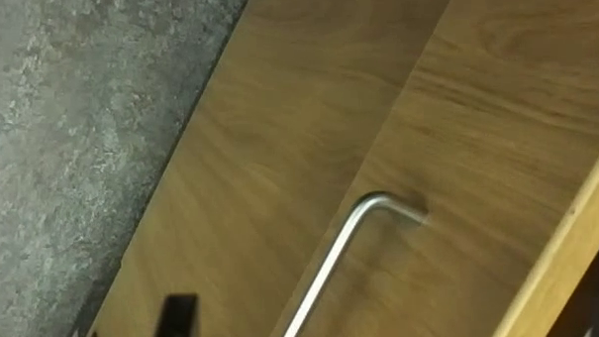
Q: Which is closer to where the photo was taken from, the surface at 79,253 or the surface at 522,192?
A: The surface at 522,192
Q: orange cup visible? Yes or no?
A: No
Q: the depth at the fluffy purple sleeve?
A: No fluffy purple sleeve in view, so I can't say.
Q: camera to the silver bar handle distance pls
A: 32.5 centimeters
